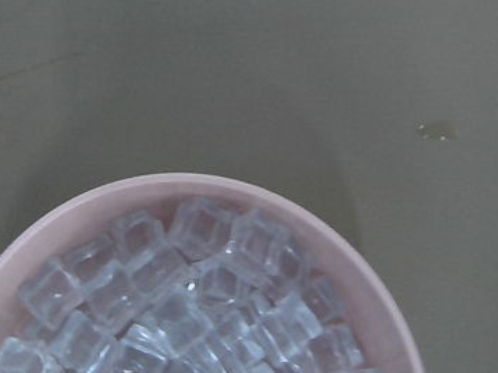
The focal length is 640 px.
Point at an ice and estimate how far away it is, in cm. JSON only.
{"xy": [52, 292], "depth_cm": 30.6}
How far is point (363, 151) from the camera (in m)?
0.363
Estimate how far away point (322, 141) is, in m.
0.365
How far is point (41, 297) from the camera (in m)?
0.304
